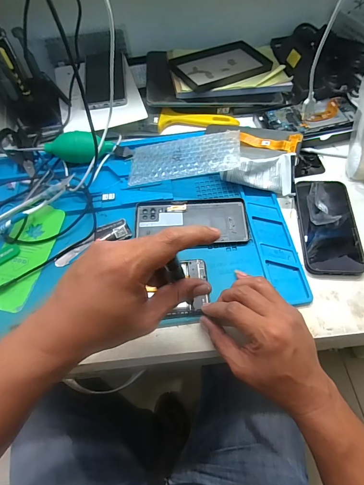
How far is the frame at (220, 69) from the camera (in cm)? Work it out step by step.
Edges: (177, 77), (261, 53)
Physical size ≈ 16.5 cm
Apparent size = √((261 - 177)² + (77 - 53)²) = 87 px
Focal length ≈ 280 px
Distance from the camera = focal length · physical size / apparent size = 280 · 16.5 / 87 = 53.1 cm
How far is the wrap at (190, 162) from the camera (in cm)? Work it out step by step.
Edges: (130, 167), (239, 149)
Physical size ≈ 17.3 cm
Apparent size = √((239 - 130)² + (167 - 149)²) = 110 px
Distance from the camera = focal length · physical size / apparent size = 280 · 17.3 / 110 = 44.0 cm
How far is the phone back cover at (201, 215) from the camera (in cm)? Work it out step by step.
Edges: (135, 221), (247, 221)
Physical size ≈ 16.4 cm
Apparent size = 247 - 135 = 112 px
Distance from the camera = focal length · physical size / apparent size = 280 · 16.4 / 112 = 41.0 cm
